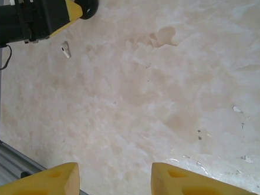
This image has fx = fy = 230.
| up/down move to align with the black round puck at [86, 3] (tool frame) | 2.9 centimetres up |
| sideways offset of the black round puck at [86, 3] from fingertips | 4.5 centimetres left |
